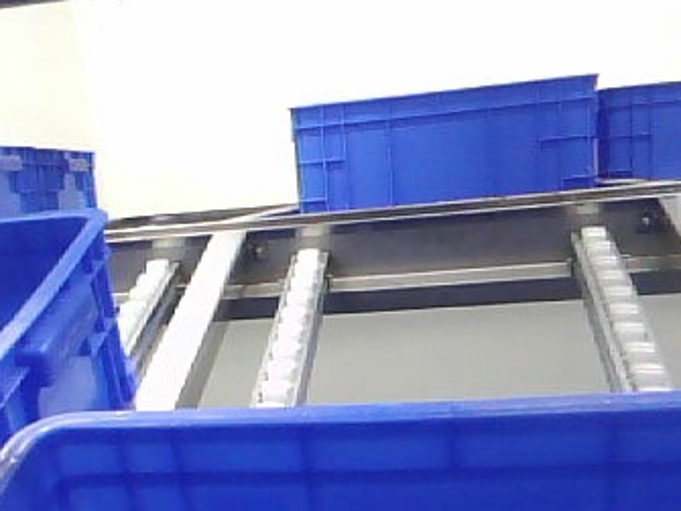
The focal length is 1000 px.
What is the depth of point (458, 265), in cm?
113.8
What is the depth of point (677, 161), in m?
1.753
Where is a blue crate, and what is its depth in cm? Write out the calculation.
Location: (509, 139)
Endpoints: (298, 163), (595, 130)
Span in pixels = sqrt((595 - 298)**2 + (163 - 130)**2) = 299 px
Physical span ~ 42.8 cm
Distance = focal length * physical span / span in pixels = 1000 * 42.8 / 299 = 143.1 cm
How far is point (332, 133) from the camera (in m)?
1.506
